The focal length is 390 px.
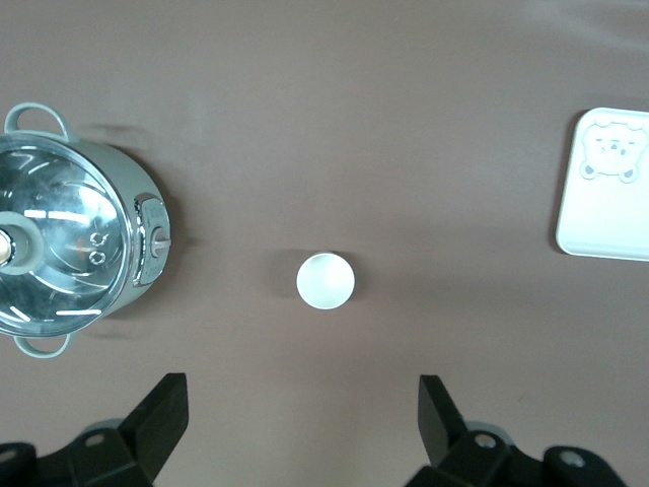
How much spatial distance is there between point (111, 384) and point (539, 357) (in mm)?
702

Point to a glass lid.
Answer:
(71, 259)

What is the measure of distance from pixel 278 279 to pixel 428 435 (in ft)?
1.609

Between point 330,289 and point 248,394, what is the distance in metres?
0.248

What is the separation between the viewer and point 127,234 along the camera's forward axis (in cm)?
46.1

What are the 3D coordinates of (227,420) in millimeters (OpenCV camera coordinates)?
(-165, 285, 646)

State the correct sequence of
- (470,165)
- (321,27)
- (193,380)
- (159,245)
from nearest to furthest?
(159,245)
(321,27)
(470,165)
(193,380)

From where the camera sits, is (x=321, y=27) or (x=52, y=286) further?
(x=321, y=27)

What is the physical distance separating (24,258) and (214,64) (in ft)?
1.141

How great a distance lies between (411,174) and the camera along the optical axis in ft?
1.941

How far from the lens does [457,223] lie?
0.605 m

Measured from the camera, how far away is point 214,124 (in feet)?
1.875

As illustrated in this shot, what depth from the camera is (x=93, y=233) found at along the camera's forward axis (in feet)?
1.707

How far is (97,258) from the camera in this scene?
1.716 feet

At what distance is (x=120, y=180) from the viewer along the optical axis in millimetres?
471

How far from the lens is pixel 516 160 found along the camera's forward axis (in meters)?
0.592

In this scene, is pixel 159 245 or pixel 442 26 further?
pixel 442 26

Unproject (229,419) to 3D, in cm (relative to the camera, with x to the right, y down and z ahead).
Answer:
(-16.2, 28.3, 64.6)
